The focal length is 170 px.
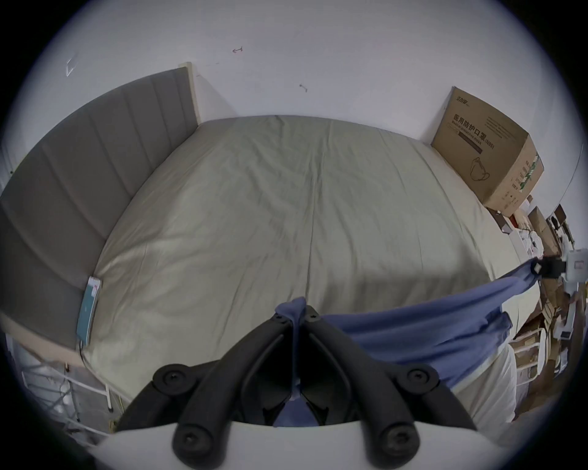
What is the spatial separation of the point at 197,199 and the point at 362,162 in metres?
0.515

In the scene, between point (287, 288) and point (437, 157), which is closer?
point (287, 288)

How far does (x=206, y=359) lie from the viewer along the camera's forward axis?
191mm

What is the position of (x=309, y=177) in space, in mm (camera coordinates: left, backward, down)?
(-40, -446, -156)

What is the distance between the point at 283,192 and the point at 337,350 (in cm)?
37.7

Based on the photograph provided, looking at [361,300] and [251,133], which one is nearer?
[361,300]

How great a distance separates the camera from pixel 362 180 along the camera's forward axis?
0.460 meters

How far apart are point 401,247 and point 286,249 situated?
246 mm

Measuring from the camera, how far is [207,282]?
265mm

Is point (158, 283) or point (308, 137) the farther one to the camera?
point (308, 137)

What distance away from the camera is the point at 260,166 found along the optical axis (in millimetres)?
465

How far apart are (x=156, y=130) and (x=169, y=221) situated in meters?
0.434

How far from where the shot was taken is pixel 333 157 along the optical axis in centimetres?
52.5

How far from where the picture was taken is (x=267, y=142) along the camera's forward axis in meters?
0.564

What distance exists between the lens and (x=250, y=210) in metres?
0.364

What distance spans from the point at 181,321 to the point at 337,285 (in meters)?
0.266

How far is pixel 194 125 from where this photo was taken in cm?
69.5

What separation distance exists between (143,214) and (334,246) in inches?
19.07

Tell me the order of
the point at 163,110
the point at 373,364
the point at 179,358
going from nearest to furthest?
the point at 373,364 → the point at 179,358 → the point at 163,110

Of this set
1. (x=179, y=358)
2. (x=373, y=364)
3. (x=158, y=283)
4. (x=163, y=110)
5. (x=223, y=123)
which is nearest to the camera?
(x=373, y=364)

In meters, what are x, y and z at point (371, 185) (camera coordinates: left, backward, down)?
(-0.218, -0.447, -0.141)

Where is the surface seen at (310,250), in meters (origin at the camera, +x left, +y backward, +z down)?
(-0.029, -0.314, 0.027)

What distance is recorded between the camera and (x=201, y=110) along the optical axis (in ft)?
2.359
